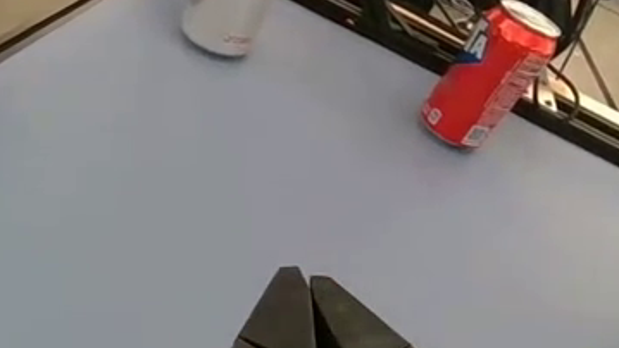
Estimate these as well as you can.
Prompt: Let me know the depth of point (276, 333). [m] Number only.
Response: 0.076

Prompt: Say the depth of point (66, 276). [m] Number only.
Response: 0.265

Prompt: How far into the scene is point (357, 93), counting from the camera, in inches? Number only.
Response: 20.7

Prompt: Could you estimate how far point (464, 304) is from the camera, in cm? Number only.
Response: 37.3

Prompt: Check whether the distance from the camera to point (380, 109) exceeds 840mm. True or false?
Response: false

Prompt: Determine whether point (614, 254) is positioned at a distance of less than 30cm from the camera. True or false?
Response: false

